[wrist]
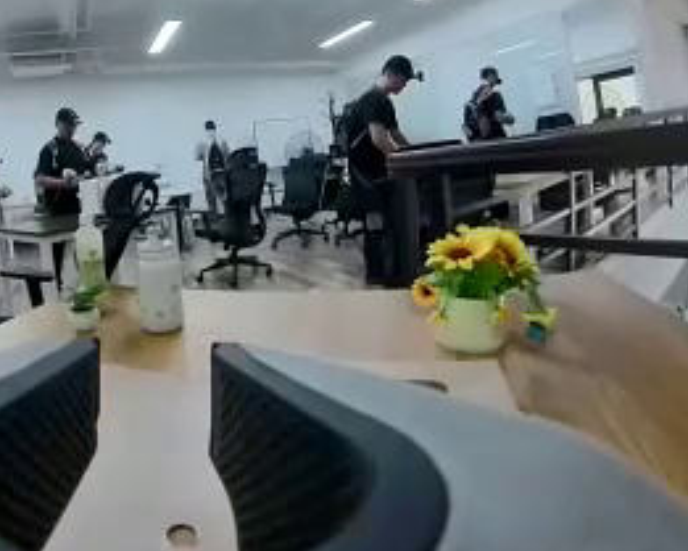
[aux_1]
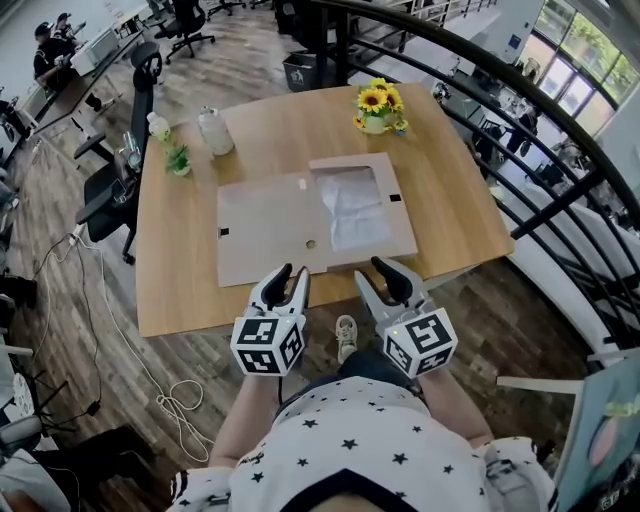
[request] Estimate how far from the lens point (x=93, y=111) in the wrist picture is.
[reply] 431.4 centimeters
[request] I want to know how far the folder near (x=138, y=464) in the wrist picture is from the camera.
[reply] 38.1 centimeters
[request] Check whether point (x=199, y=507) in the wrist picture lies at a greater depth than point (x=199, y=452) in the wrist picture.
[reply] no
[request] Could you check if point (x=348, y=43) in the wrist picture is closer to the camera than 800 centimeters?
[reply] yes
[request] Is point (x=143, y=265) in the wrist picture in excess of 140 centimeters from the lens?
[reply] no
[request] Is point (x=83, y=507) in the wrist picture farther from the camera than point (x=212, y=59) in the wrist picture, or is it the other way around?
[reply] point (x=212, y=59) in the wrist picture
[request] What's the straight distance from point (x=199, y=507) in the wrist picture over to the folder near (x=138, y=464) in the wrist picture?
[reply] 8.7 centimeters
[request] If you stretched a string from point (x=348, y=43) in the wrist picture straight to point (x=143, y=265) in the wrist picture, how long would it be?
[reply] 641.6 centimeters
